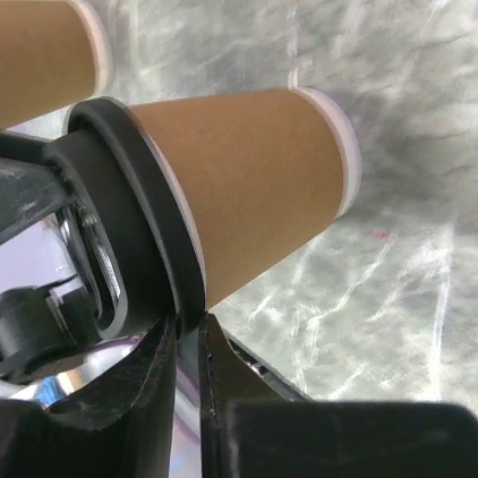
Query: Where in the image can you see a takeout coffee?
Result: column 253, row 182
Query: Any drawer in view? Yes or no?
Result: No
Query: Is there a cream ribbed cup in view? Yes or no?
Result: No
